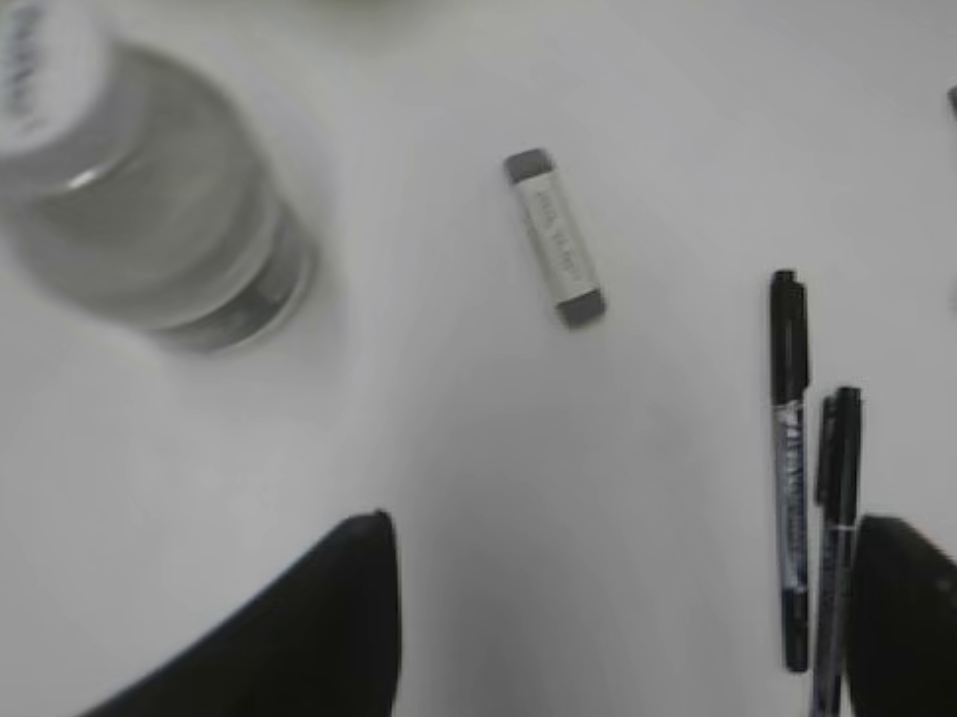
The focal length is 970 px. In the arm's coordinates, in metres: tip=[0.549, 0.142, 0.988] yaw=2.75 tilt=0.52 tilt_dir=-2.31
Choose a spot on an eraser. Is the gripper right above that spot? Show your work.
Eraser: at (568, 266)
Spot straight below the gripper: (490, 503)
Offset right in the picture: about 0.025 m
Offset up in the picture: about 0.082 m
Picture right, in the arm's axes = (cos(yaw), sin(yaw)) = (cos(2.75), sin(2.75)) = (-0.924, 0.382)
Picture up, in the arm's axes = (-sin(yaw), cos(yaw)) = (-0.382, -0.924)
Move = offset right * picture right + offset up * picture up = 0.025 * (-0.924, 0.382) + 0.082 * (-0.382, -0.924) = (-0.054, -0.066) m
Target = tip + move = (0.549, 0.142) + (-0.054, -0.066) = (0.495, 0.076) m
Distance to move = sqrt((-0.054)^2 + (-0.066)^2) = 0.085 m
Lined up (within 0.02 m)? 0.085 >= 0.02, so no
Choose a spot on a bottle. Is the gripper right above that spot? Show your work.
Bottle: at (125, 184)
Spot straight below the gripper: (490, 503)
Offset right in the picture: about -0.085 m
Offset up in the picture: about 0.072 m
Picture right, in the arm's axes = (cos(yaw), sin(yaw)) = (cos(2.75), sin(2.75)) = (-0.924, 0.382)
Picture up, in the arm's axes = (-sin(yaw), cos(yaw)) = (-0.382, -0.924)
Move = offset right * picture right + offset up * picture up = -0.085 * (-0.924, 0.382) + 0.072 * (-0.382, -0.924) = (0.051, -0.099) m
Target = tip + move = (0.549, 0.142) + (0.051, -0.099) = (0.600, 0.043) m
Distance to move = sqrt(0.051^2 + (-0.099)^2) = 0.111 m
Lined up (within 0.02 m)? 0.111 >= 0.02, so no
